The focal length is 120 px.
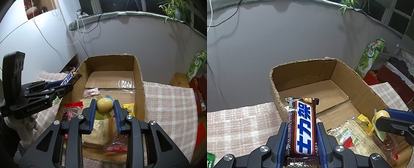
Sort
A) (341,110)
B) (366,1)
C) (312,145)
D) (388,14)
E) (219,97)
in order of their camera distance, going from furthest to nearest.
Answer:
(388,14) > (219,97) > (366,1) > (341,110) > (312,145)

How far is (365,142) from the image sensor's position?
153 millimetres

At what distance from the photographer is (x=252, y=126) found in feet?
0.574

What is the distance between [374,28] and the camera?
67.9 cm

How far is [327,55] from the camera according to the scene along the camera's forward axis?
0.701 m

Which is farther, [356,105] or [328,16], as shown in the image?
[328,16]

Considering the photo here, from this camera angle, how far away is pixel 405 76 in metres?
0.705

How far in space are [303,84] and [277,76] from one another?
6.8 centimetres

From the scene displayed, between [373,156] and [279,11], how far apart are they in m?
0.541

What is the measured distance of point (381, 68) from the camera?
0.686 metres

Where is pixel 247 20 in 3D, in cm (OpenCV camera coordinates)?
(-25.1, -27.0, 40.0)

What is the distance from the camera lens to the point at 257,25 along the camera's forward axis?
1.434ft

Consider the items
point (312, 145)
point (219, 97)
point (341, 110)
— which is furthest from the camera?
point (219, 97)

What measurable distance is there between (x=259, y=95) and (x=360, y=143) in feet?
2.192

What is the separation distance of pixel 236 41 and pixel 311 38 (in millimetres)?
360

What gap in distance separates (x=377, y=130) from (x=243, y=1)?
1.824ft

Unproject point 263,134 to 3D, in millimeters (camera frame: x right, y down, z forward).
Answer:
(-74, 79, 169)

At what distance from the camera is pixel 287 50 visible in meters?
0.575

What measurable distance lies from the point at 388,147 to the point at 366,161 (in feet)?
0.444

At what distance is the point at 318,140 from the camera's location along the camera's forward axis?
0.094 m

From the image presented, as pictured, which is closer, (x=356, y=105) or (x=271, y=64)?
(x=356, y=105)

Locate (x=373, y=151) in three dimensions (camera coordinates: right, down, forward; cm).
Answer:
(9.8, 9.8, 14.3)

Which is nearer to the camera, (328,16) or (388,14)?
(328,16)
